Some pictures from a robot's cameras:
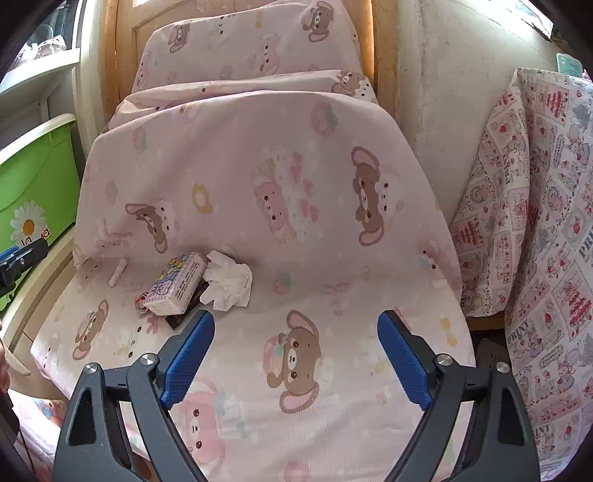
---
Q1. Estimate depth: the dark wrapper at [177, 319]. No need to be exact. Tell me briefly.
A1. Roughly 0.21 m.

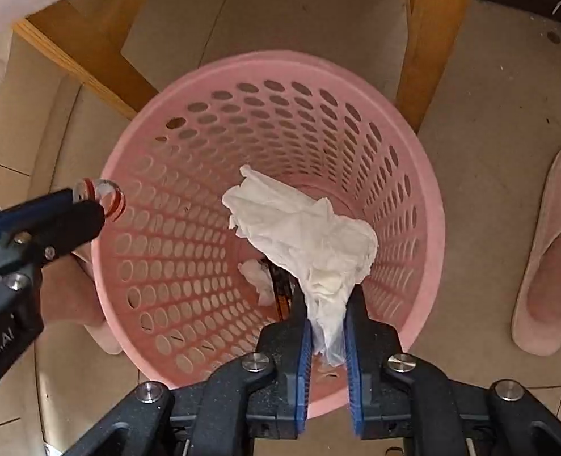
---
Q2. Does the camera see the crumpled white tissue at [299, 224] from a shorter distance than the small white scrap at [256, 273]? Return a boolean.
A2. true

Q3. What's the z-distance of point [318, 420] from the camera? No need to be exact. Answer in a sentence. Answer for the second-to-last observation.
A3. It's 0.14 m away.

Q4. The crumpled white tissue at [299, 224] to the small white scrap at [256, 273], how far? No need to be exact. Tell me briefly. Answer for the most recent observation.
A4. Approximately 0.30 m.

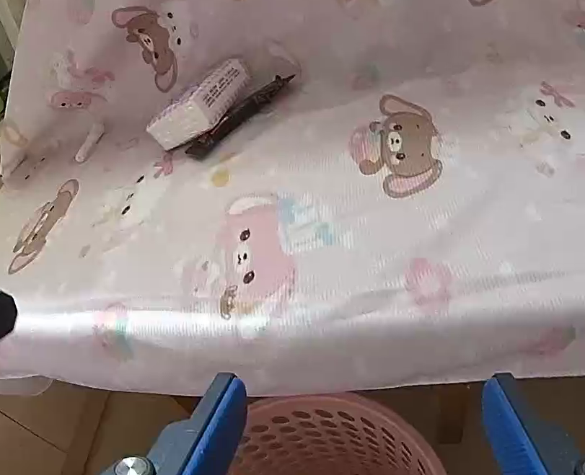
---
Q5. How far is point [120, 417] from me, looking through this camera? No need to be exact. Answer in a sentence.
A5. It's 0.66 m away.

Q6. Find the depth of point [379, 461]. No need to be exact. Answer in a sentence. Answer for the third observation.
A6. It's about 0.41 m away.

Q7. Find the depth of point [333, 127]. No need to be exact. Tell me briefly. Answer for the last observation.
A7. 0.27 m from the camera.

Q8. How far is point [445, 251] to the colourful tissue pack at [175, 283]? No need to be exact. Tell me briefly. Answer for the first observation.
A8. Straight line: 0.30 m.

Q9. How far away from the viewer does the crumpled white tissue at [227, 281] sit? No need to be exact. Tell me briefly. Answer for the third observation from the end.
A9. Depth: 0.23 m.

